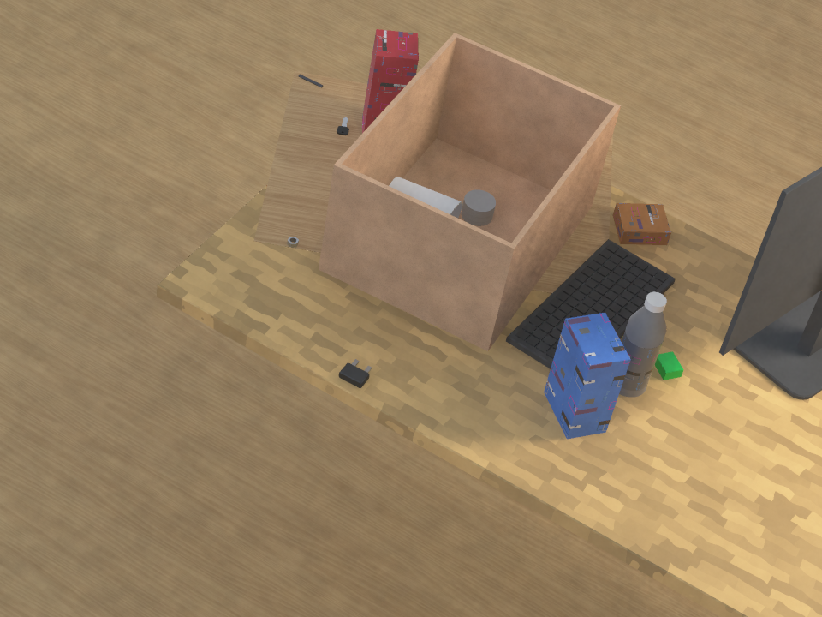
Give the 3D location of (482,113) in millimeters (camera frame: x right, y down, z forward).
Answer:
(119, -324, 2995)

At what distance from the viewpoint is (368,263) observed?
9.051 feet

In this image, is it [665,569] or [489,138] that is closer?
[665,569]

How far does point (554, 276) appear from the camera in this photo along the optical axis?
2.89 m

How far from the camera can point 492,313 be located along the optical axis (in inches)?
106.13

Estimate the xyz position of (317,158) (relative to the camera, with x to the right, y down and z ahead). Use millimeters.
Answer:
(-156, -250, 3003)

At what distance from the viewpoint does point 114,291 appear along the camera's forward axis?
365.1 centimetres

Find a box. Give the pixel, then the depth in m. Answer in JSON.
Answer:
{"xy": [641, 224], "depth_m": 2.960}

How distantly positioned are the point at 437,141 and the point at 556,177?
21.8 cm

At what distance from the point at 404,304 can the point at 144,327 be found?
0.97 meters

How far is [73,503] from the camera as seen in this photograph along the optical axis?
3.27m

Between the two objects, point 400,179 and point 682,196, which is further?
point 682,196

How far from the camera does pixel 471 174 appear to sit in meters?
3.02

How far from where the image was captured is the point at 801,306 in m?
2.91

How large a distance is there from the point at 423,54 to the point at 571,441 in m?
1.88

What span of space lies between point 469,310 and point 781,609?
633 millimetres

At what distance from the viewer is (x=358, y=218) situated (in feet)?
8.89

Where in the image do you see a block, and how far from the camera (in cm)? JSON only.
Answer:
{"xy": [669, 366], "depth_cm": 275.9}

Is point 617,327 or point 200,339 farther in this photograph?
point 200,339
